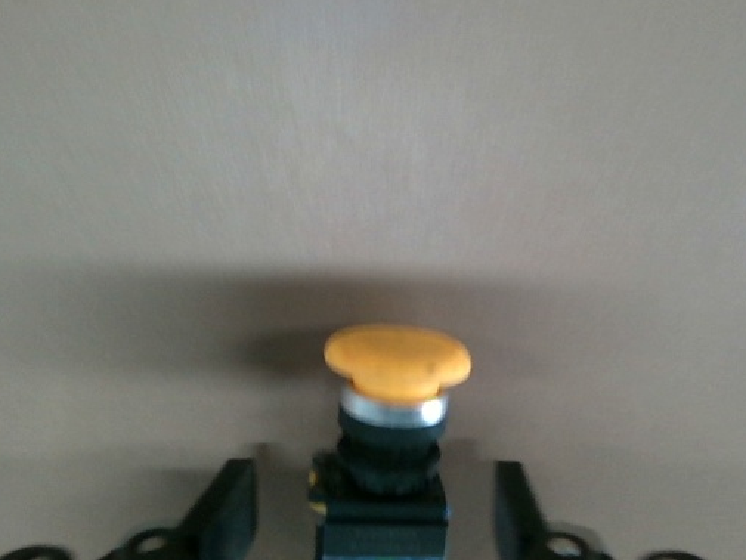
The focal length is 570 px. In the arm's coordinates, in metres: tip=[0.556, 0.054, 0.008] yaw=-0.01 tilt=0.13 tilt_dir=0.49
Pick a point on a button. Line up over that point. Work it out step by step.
Button: at (387, 472)
Spot straight below the gripper: (378, 488)
Offset right in the image: about 0.001 m
Offset up in the image: about 0.012 m
Image right, in the arm's axes = (cos(yaw), sin(yaw)) = (cos(-0.01), sin(-0.01)) = (1.000, -0.010)
Image up, in the arm's axes = (-sin(yaw), cos(yaw)) = (0.010, 1.000)
Move = offset right * image right + offset up * image up = 0.001 * (1.000, -0.010) + 0.012 * (0.010, 1.000) = (0.001, 0.012) m
Target = tip + move = (0.556, 0.054) + (0.001, 0.012) = (0.557, 0.066) m
Length of the move = sqrt(0.001^2 + 0.012^2) = 0.012 m
Already lined up (within 0.02 m)? 0.012 < 0.02, so yes
